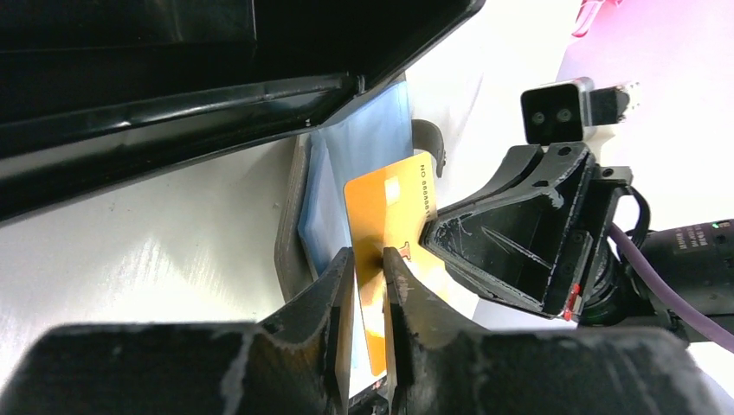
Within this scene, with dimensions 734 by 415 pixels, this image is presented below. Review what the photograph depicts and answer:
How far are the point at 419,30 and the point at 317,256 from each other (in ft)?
0.273

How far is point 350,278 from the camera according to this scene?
11.5cm

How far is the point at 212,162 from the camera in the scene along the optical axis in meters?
0.133

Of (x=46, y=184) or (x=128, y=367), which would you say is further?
(x=46, y=184)

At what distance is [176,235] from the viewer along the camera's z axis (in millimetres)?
130

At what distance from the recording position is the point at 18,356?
0.332ft

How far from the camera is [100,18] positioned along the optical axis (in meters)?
0.094

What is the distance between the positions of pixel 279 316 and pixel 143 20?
0.089 metres

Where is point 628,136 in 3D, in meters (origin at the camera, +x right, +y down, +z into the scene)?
(0.431, -0.122, 0.624)

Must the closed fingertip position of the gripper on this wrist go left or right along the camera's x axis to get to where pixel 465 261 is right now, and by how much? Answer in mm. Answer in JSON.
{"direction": "right", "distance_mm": 45}

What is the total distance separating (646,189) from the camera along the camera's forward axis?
604 millimetres

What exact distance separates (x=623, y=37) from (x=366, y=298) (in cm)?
74.3

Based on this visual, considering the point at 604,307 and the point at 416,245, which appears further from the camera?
the point at 604,307

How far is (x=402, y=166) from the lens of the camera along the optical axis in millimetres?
151

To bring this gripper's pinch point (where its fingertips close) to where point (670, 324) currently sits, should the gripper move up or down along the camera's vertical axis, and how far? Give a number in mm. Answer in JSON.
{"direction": "down", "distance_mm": 57}

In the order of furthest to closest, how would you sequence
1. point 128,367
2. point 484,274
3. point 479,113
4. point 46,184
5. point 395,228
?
point 479,113 → point 484,274 → point 395,228 → point 46,184 → point 128,367

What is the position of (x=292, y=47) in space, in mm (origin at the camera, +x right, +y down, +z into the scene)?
(-26, -51, 118)

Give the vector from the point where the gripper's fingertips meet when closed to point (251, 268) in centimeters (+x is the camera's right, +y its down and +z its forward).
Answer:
(-5.2, 0.8, 1.5)

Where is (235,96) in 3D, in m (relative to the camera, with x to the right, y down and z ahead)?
(-0.031, -0.025, 0.083)

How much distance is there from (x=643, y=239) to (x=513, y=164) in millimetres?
100

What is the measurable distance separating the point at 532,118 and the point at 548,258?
0.363 ft

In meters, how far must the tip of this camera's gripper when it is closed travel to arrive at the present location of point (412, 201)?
0.030

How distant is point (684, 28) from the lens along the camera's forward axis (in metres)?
0.600

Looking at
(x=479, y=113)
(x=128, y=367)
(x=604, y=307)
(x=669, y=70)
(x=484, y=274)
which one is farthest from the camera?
(x=669, y=70)

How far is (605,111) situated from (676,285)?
0.116 metres

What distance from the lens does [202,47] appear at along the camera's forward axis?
0.380 feet

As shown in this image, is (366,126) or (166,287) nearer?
(166,287)
